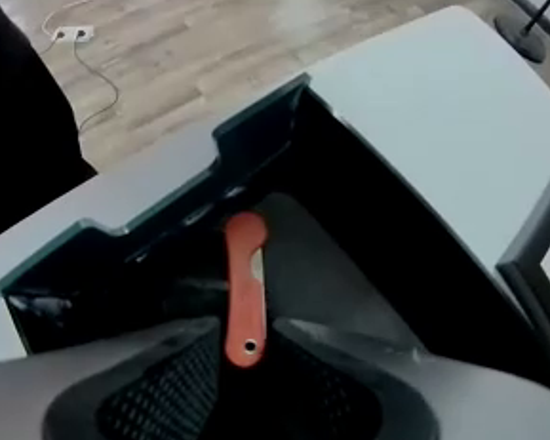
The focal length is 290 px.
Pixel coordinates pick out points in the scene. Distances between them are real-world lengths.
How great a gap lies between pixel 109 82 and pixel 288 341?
3.953ft

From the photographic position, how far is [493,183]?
0.145m

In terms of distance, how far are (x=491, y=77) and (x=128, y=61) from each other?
4.021 feet

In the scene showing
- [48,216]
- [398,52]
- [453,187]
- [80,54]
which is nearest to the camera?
[48,216]

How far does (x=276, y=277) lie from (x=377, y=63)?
14.2cm

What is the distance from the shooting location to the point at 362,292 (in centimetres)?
13.3

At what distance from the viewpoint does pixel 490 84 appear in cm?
16.6

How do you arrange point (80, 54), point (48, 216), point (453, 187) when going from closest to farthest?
point (48, 216)
point (453, 187)
point (80, 54)

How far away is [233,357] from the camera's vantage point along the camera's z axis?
0.111 meters

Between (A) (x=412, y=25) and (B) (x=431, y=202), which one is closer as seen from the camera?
(B) (x=431, y=202)

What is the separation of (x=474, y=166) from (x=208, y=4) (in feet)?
4.656

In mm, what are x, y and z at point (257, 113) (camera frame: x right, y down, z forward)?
(-5, -35, 90)

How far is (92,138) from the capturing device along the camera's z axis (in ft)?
2.870

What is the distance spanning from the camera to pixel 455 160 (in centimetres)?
14.6

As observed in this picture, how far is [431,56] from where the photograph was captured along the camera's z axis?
0.546 ft

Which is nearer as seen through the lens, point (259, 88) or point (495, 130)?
point (495, 130)

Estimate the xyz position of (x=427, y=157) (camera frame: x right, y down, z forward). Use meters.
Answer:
(0.083, -0.032, 0.145)

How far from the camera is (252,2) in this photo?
3.674 ft

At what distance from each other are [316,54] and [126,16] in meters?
0.913

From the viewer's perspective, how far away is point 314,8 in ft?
3.795

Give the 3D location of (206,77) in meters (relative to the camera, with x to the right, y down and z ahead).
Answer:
(-0.260, -0.548, 0.991)

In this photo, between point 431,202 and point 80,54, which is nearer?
point 431,202

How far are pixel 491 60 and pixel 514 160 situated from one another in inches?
3.53
